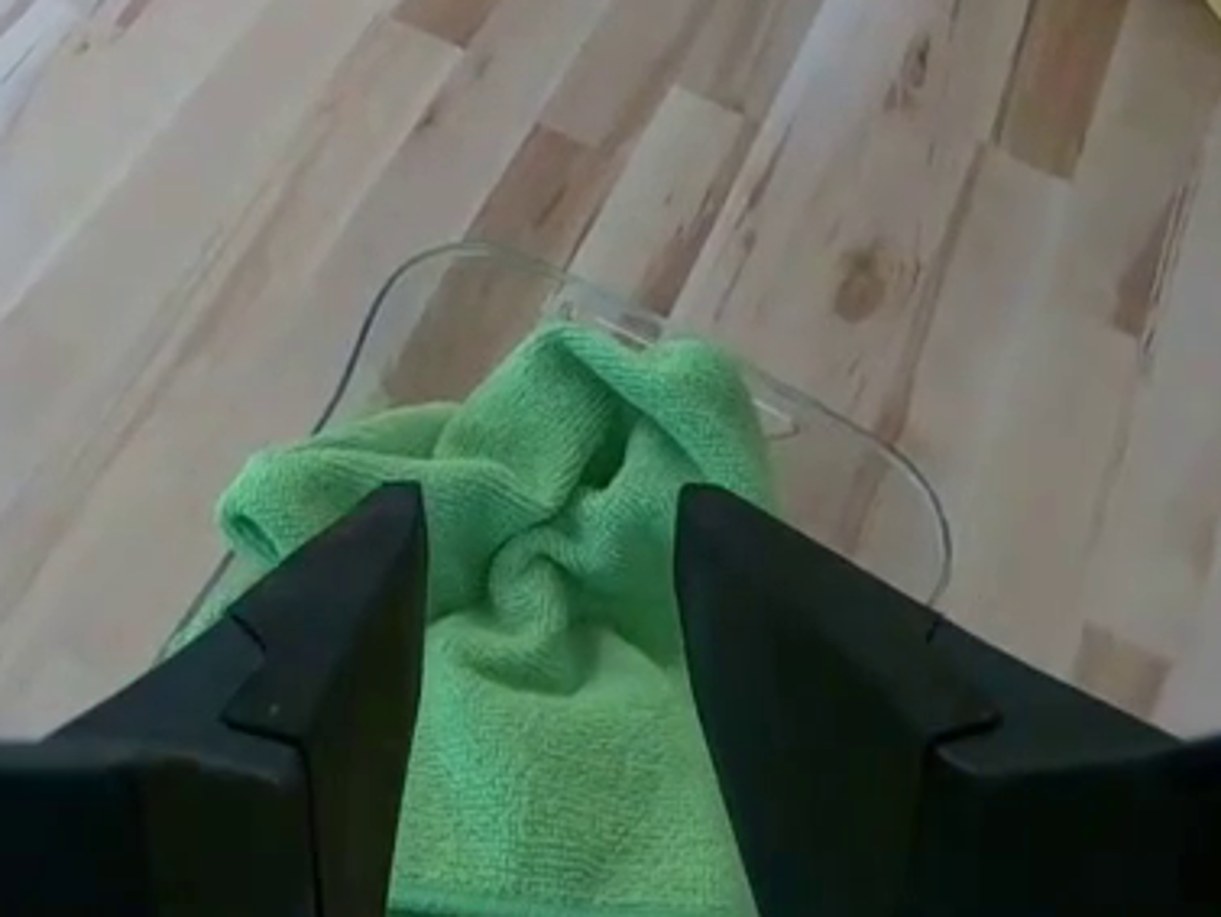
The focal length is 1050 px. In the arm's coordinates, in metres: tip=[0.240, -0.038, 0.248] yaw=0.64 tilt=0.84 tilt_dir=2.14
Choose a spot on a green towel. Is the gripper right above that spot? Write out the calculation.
Green towel: at (565, 831)
Spot straight below the gripper: (463, 744)
Gap right in the picture ≈ 0.023 m
Gap up in the picture ≈ -0.018 m
Picture right, in the arm's axes = (cos(yaw), sin(yaw)) = (cos(0.64), sin(0.64)) = (0.802, 0.597)
Picture up, in the arm's axes = (-sin(yaw), cos(yaw)) = (-0.597, 0.802)
Move = gap right * picture right + gap up * picture up = 0.023 * (0.802, 0.597) + (-0.018) * (-0.597, 0.802) = (0.029, -0.001) m
Goal = tip + move = (0.240, -0.038) + (0.029, -0.001) = (0.269, -0.039) m
Distance to move = sqrt(0.029^2 + (-0.001)^2) = 0.029 m
Lined up (within 0.02 m)? 0.029 >= 0.02, so no
